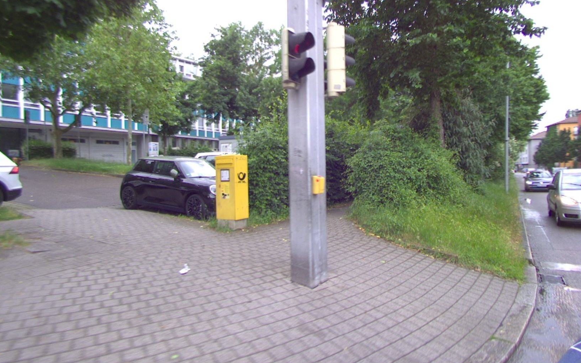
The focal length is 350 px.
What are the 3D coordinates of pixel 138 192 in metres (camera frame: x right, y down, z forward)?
(-3.97, 0.27, 9.37)

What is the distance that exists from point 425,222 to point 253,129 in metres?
3.89

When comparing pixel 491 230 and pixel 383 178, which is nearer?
pixel 491 230

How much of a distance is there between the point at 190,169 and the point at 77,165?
1330cm

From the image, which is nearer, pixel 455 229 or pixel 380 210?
pixel 455 229

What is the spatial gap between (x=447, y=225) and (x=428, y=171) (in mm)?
1545

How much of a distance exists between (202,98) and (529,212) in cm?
3311

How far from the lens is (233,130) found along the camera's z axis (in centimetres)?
768

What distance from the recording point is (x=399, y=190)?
736 cm

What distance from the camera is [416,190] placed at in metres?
7.21

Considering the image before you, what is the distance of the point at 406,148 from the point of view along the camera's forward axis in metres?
8.35

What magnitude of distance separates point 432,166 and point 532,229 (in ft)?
12.0

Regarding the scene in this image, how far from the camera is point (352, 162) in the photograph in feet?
26.4

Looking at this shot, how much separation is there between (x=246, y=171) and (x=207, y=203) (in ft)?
3.30

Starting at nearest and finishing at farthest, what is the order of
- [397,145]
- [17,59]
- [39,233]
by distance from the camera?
[17,59], [39,233], [397,145]

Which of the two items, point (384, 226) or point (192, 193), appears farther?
point (192, 193)

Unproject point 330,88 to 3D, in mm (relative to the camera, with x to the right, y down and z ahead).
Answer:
(505, -1128, 4416)

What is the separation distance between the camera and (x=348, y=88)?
436cm

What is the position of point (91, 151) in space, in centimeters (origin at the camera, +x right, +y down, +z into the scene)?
(-2258, -330, 4071)

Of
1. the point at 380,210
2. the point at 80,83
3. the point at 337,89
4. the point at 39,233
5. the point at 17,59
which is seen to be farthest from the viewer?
the point at 80,83

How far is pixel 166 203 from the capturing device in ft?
29.6

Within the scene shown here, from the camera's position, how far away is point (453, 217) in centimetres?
690

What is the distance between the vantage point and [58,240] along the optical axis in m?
5.55
